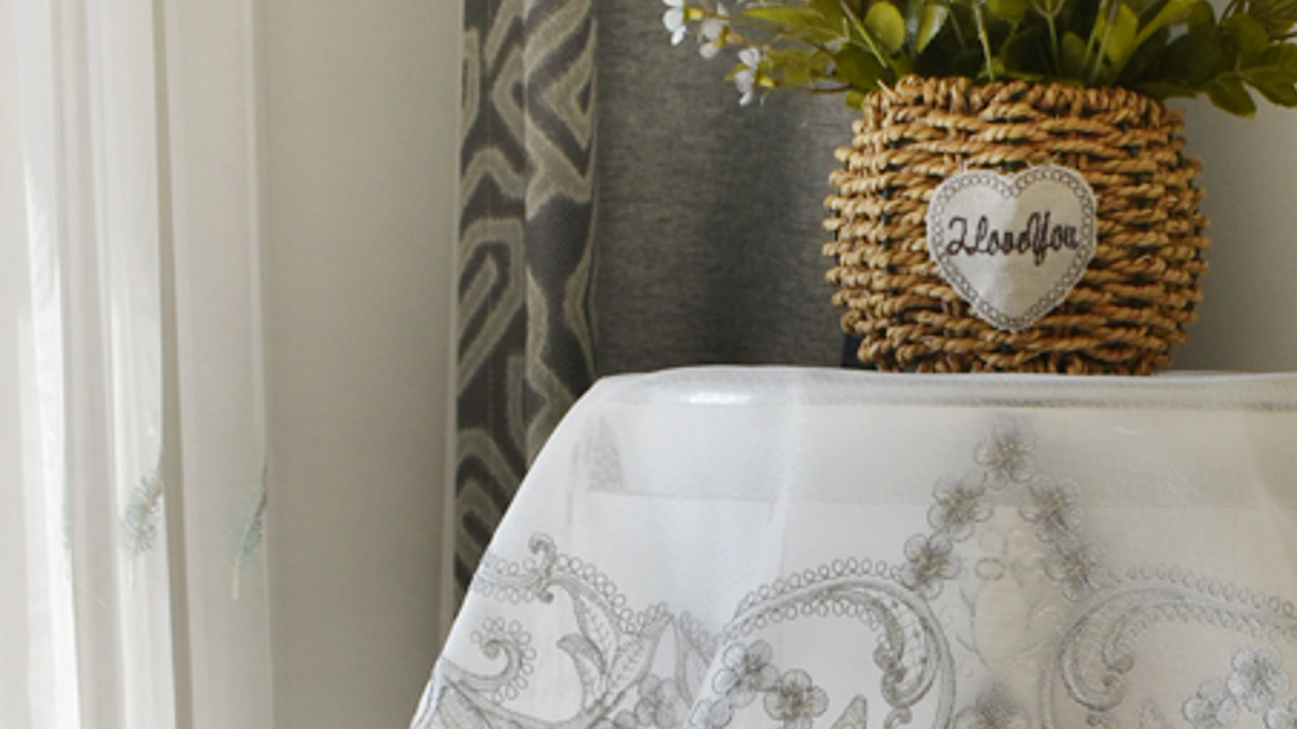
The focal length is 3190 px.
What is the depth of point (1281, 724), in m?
1.26
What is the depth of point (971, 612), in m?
1.26
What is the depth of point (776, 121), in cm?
167.5
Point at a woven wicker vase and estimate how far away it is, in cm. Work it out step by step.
Position in the image: (1011, 142)
Edges: (830, 219), (1206, 236)
Apparent size = √((1206 − 830)² + (236 − 219)²) = 376 px
Physical size ≈ 17.0 cm
Depth = focal length × physical size / apparent size = 3190 × 17.0 / 376 = 144.2 cm
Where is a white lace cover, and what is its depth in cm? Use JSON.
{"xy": [1011, 707], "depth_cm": 126.0}
